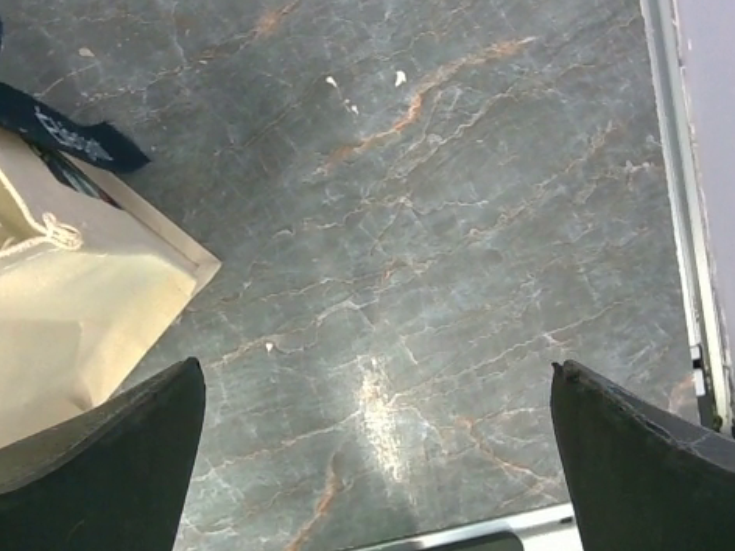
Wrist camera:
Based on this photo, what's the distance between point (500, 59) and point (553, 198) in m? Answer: 0.104
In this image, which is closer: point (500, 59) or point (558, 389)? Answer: point (558, 389)
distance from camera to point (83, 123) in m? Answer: 0.408
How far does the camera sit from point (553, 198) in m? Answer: 0.436
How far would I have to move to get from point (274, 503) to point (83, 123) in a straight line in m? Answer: 0.286
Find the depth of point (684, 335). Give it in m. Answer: 0.443
